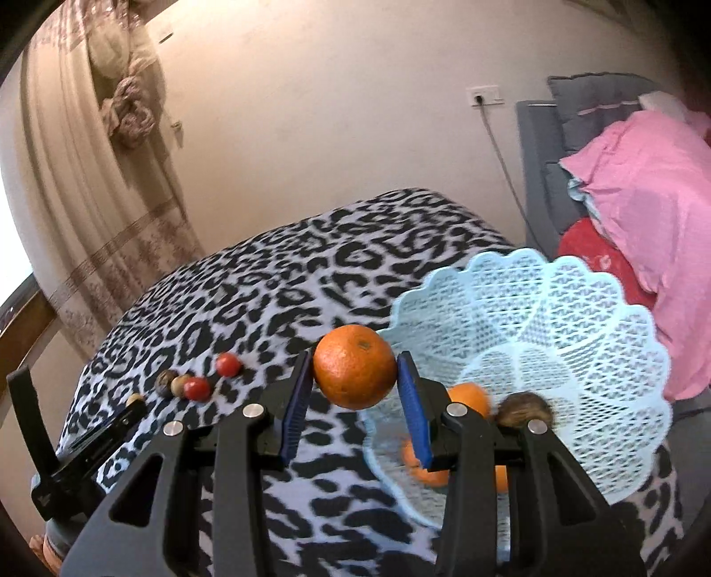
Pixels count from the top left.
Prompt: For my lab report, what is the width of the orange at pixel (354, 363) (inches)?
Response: 1.4 in

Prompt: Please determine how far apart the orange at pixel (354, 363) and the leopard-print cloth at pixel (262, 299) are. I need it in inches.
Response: 10.8 in

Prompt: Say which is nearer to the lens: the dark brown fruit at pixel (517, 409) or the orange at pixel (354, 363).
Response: the orange

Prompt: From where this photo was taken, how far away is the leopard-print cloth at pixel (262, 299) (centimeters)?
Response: 35.3 cm

